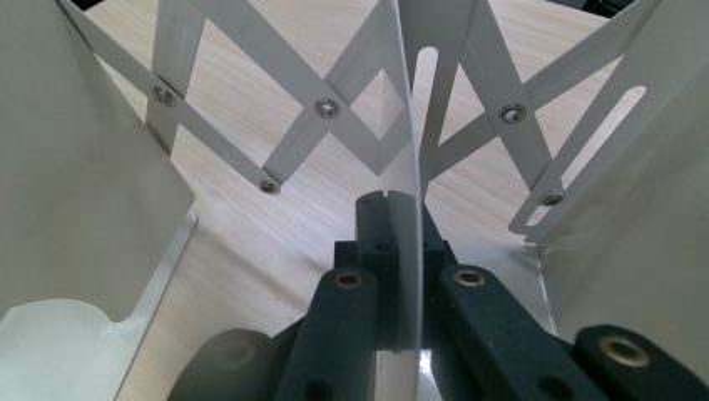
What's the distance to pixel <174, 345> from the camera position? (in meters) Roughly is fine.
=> 0.19
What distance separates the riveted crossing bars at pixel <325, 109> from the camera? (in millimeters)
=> 140
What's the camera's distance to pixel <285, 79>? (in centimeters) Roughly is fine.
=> 13
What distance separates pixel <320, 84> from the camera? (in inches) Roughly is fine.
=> 5
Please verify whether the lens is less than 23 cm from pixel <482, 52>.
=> yes
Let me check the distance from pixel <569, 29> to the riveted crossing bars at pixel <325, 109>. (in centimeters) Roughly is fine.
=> 30
